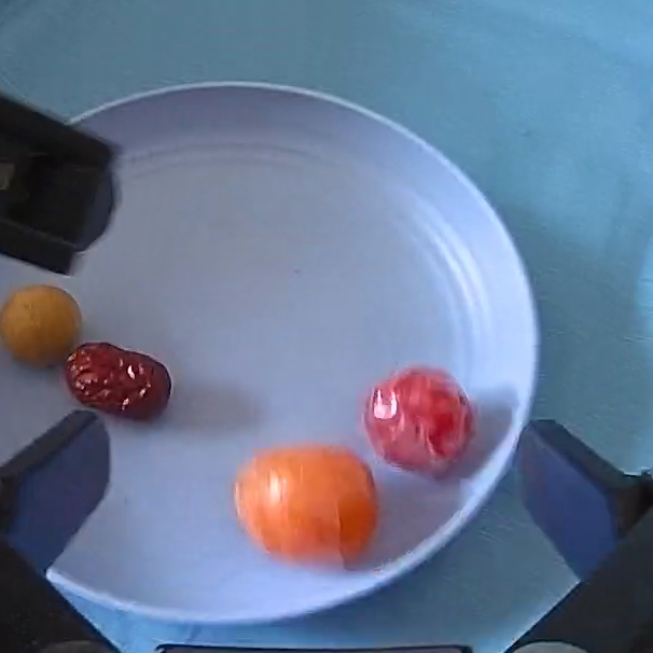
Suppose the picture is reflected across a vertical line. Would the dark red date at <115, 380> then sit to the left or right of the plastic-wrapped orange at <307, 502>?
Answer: right
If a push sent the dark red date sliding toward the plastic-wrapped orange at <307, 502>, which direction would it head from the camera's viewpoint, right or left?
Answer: right
